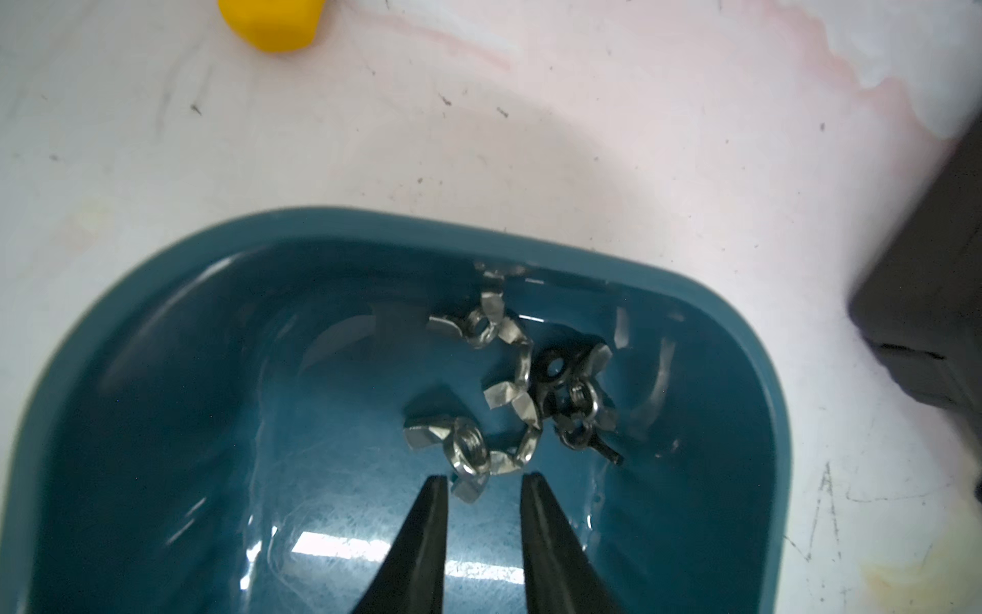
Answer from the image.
tool tip to the shiny wing nut near (424, 431) along axis (mm)	34
the shiny wing nut near (424, 431) left or right of hand	left
